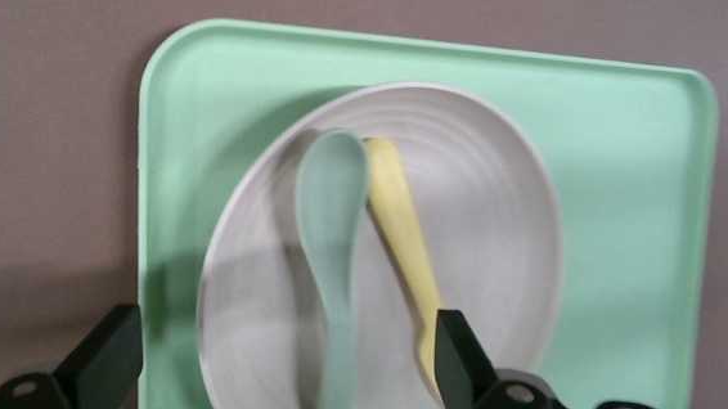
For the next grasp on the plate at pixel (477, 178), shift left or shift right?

right

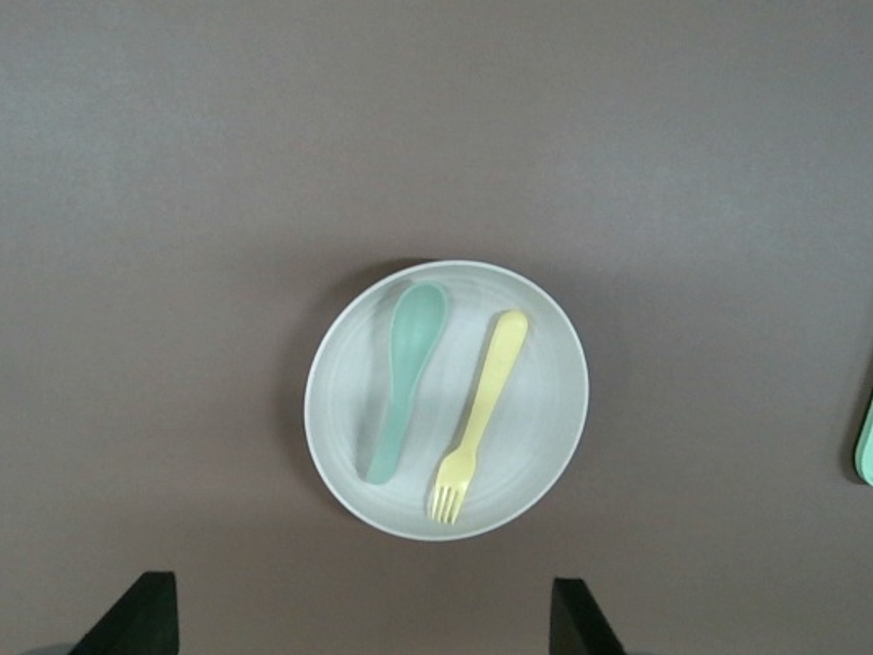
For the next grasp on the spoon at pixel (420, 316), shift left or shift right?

right

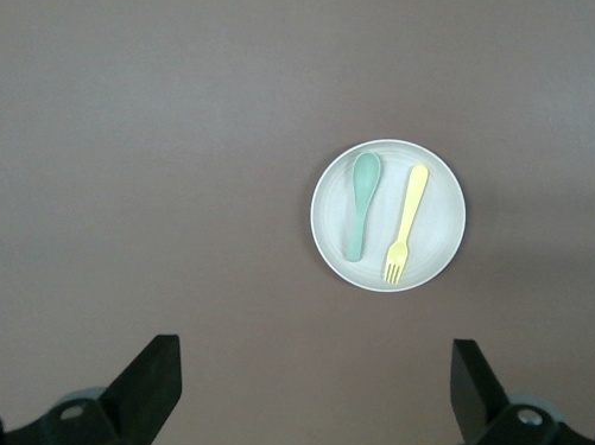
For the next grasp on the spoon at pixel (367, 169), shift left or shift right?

right

